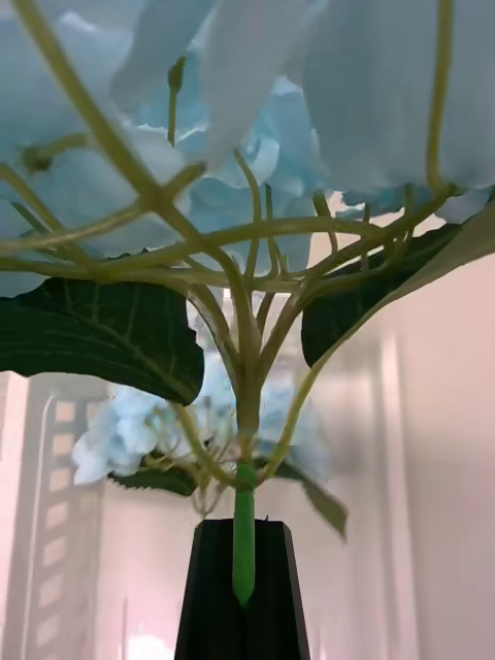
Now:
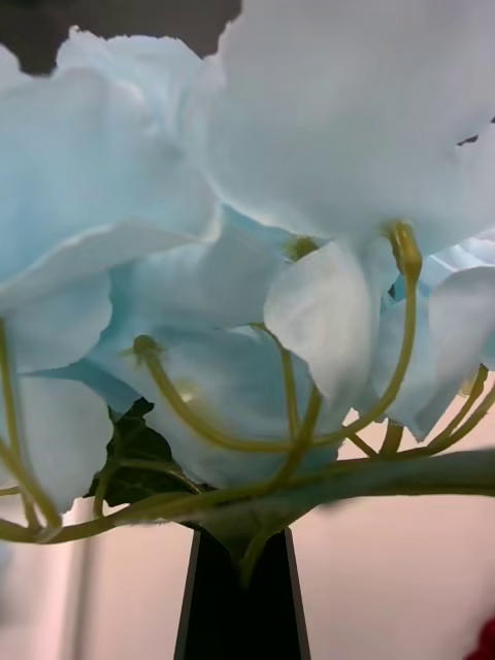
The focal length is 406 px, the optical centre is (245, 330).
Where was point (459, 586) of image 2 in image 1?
out of view
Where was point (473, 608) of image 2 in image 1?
out of view
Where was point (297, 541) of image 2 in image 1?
out of view
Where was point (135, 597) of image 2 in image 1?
[454, 476]
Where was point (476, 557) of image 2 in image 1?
out of view
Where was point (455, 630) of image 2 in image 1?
out of view
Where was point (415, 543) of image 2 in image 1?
out of view
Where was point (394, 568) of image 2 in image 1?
out of view
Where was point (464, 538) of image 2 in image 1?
out of view
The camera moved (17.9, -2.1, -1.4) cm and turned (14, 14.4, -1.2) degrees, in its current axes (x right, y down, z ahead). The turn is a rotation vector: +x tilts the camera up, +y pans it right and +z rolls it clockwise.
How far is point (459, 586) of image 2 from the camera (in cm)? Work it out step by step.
In image 1: out of view, so can't triangulate
Estimated depth ≈ 37.1 cm
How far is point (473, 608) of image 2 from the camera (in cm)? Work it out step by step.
In image 1: out of view, so can't triangulate
Estimated depth ≈ 36.5 cm
